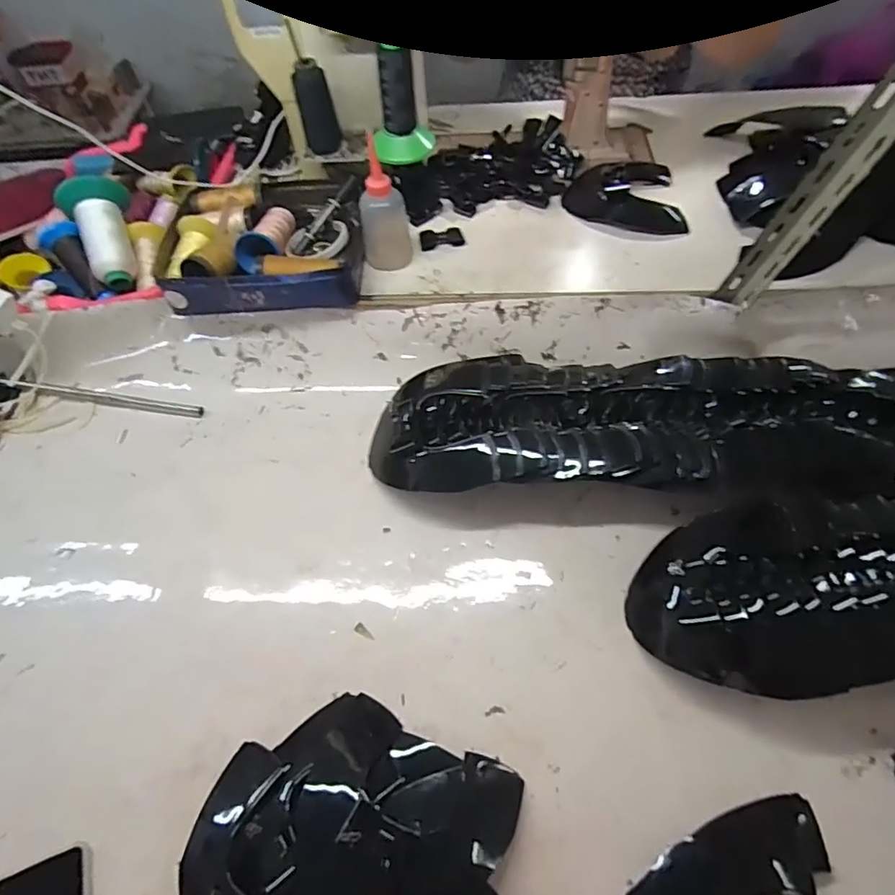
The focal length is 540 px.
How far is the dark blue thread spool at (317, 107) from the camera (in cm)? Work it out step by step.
Endpoints: (303, 57), (328, 155)
Physical span ≈ 13.8 cm
Apparent span = √((328 − 303)² + (155 − 57)²) = 101 px
Depth = focal length × physical span / apparent span = 540 × 13.8 / 101 = 73.8 cm
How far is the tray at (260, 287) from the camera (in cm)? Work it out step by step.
Endpoints: (157, 280), (362, 269)
Physical span ≈ 28.3 cm
Apparent span = √((362 − 157)² + (280 − 269)²) = 205 px
Depth = focal length × physical span / apparent span = 540 × 28.3 / 205 = 74.5 cm
